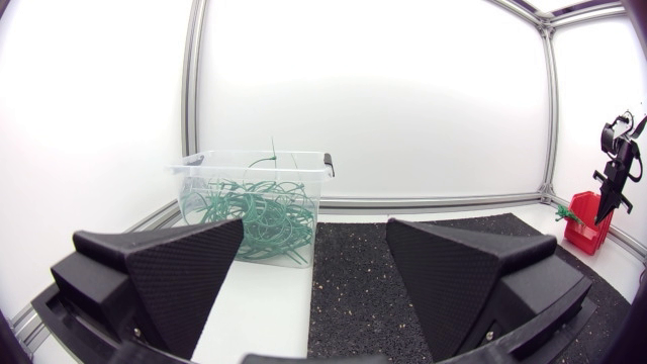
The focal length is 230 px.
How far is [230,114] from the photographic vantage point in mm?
609

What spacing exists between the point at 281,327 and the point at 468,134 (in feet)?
2.306

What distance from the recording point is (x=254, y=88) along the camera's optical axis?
1.947 feet

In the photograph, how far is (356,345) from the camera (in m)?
0.193

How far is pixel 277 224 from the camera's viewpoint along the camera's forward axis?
1.126 ft

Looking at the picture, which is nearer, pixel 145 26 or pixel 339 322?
pixel 339 322

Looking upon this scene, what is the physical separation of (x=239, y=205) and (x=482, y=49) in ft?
2.742

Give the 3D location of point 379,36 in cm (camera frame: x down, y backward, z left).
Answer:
(-35.9, -55.3, -18.4)

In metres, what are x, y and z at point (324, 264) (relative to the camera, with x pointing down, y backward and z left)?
(0.166, -0.359, -0.017)

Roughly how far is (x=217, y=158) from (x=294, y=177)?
269 millimetres

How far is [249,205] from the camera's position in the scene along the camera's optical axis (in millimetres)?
335

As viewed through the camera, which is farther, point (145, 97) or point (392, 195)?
point (392, 195)

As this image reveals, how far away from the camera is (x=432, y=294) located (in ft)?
0.203

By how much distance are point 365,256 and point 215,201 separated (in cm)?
27.3

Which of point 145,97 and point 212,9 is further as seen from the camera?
point 212,9

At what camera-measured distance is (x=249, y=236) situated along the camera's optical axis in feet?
1.152

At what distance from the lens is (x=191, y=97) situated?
0.560 meters

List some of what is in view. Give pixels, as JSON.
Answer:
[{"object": "transparent bin", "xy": [193, 176]}]
